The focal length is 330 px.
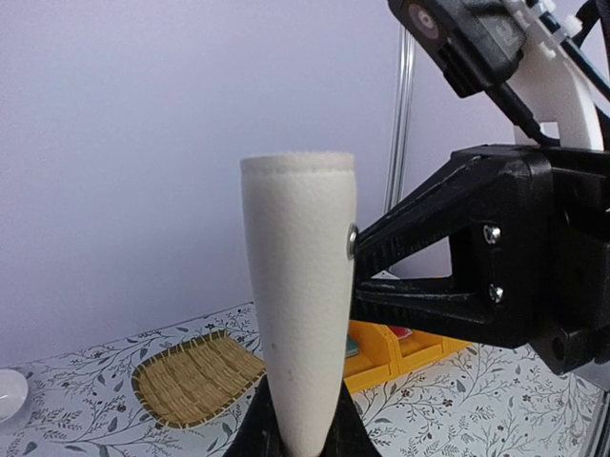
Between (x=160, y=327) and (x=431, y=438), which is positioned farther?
(x=160, y=327)

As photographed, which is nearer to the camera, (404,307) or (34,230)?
(404,307)

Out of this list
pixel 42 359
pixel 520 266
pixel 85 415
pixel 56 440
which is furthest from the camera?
pixel 42 359

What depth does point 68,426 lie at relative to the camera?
0.341 metres

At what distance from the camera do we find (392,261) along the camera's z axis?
10.2 centimetres

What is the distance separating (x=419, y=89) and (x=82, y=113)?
0.749 m

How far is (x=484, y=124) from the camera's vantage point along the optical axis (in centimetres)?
62.6

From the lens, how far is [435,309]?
0.101m

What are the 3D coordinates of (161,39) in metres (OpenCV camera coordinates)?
(-0.229, -0.301, 0.438)

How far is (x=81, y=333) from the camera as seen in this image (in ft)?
1.633

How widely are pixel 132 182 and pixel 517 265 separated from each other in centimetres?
54.2

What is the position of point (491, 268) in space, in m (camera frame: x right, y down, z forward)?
(0.060, 0.014, 0.090)

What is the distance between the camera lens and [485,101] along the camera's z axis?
61.0 cm

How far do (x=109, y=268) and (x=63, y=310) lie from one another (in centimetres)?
12.6

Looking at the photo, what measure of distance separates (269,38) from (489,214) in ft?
1.923

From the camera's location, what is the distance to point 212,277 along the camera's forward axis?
0.641 m

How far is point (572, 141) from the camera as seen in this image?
0.082 metres

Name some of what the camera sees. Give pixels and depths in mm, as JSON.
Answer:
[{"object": "holder", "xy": [300, 314], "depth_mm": 53}]
